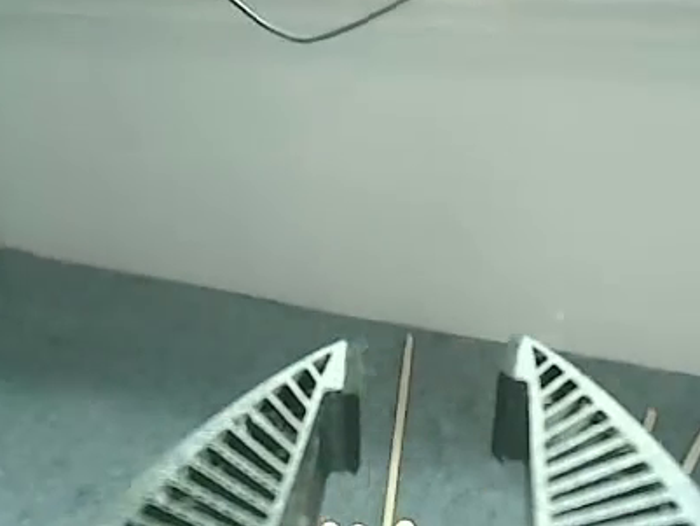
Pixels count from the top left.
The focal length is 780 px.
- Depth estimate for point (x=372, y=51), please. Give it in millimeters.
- Around 430 millimeters.
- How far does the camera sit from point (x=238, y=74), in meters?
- Approximately 0.496 meters.
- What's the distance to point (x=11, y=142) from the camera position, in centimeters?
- Maybe 66.3 centimeters.
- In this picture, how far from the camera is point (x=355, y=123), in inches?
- 18.8 inches.
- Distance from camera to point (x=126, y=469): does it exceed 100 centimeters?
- nope
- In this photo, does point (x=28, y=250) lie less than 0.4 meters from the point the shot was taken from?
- nope
